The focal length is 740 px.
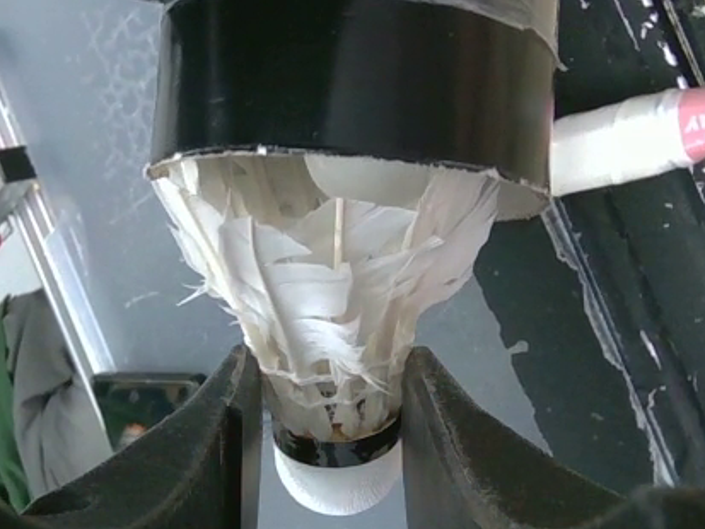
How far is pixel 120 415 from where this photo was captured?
58.9 centimetres

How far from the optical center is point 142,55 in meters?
0.46

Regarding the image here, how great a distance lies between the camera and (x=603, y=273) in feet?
0.93

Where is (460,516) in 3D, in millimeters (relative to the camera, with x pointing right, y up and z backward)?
(10, -24, -72)

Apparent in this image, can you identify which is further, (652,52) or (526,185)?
(652,52)

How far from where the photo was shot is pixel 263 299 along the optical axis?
115 millimetres

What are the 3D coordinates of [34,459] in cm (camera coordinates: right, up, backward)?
(-40.5, -24.9, -93.0)

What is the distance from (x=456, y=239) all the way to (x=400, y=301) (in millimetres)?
13

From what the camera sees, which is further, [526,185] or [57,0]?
[57,0]

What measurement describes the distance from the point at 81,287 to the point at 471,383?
0.40 metres

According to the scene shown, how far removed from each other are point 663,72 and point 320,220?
0.619ft

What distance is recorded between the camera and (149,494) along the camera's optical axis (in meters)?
0.07

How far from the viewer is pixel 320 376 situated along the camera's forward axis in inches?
4.83

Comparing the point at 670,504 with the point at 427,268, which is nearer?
the point at 670,504

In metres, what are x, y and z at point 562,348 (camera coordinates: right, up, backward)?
(0.086, -0.035, -0.304)

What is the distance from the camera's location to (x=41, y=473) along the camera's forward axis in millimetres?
931

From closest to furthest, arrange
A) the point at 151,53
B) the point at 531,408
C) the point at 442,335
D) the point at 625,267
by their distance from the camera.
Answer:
the point at 625,267, the point at 531,408, the point at 442,335, the point at 151,53

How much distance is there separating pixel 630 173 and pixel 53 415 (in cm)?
83.7

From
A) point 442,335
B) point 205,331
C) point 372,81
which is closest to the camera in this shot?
point 372,81

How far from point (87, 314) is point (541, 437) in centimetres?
43.1

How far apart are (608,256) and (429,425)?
20.2 centimetres

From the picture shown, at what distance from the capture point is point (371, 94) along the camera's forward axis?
0.10 m

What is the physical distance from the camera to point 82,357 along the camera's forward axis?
0.66m
